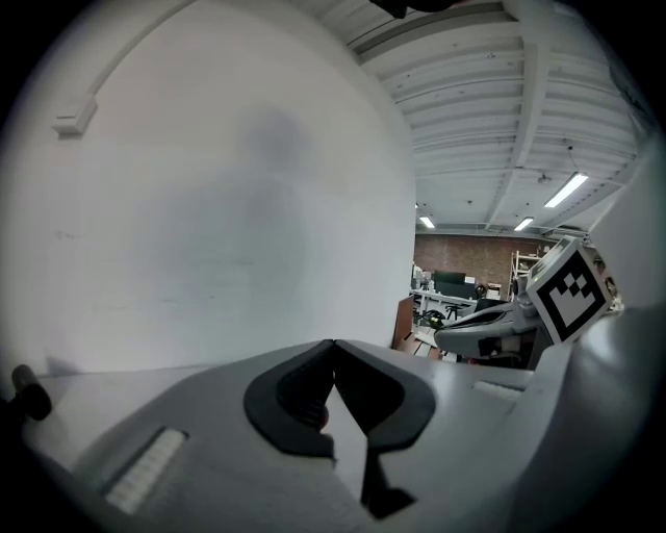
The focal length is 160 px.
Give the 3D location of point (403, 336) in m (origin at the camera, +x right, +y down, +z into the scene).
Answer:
(0.650, 0.654, 1.294)

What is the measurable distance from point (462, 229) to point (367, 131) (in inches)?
218.24

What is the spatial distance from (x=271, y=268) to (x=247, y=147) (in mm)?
346

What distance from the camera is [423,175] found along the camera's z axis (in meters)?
2.216

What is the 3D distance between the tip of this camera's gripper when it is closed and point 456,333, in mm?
128

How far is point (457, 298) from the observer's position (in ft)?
8.254

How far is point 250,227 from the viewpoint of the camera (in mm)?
379

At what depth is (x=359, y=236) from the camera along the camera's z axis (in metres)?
0.726

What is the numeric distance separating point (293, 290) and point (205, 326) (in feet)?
0.894

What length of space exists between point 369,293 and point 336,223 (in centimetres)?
44.3

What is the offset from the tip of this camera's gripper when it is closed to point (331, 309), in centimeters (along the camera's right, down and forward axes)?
(-1.2, 12.9, 52.1)

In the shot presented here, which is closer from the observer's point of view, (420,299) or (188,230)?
(188,230)

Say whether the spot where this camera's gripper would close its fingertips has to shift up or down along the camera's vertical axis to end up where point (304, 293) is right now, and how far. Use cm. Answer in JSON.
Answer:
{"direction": "down", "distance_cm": 4.1}

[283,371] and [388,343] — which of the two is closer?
[283,371]

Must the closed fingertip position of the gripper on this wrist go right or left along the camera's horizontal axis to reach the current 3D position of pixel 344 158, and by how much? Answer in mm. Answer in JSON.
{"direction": "right", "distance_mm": 47}

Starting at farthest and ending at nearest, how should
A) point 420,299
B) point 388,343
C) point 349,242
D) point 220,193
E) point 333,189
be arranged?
point 420,299
point 388,343
point 349,242
point 333,189
point 220,193

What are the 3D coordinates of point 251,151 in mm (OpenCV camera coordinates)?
(-221, -312, 343)

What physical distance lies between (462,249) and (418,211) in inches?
87.76

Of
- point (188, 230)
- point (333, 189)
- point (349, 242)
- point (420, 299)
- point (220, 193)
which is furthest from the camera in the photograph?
point (420, 299)

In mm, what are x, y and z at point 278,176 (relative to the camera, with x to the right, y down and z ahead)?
(-159, -264, 413)

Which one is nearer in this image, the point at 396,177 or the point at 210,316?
the point at 210,316

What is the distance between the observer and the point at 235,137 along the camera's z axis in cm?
30.5

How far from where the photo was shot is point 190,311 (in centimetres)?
28.7

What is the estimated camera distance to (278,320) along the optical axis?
46.0cm

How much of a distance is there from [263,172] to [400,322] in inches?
55.60

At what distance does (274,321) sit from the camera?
451mm

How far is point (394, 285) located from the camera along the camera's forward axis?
111.7 centimetres
